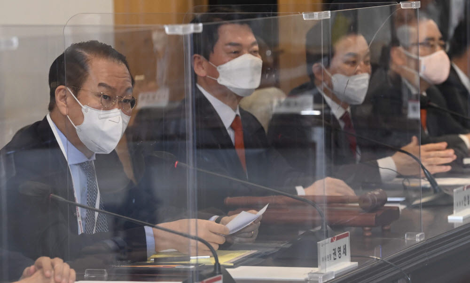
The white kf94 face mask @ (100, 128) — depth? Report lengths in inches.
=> It's roughly 85.9 inches from the lens.
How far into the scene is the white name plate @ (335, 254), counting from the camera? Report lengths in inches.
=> About 97.0 inches from the camera.
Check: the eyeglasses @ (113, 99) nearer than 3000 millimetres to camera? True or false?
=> True
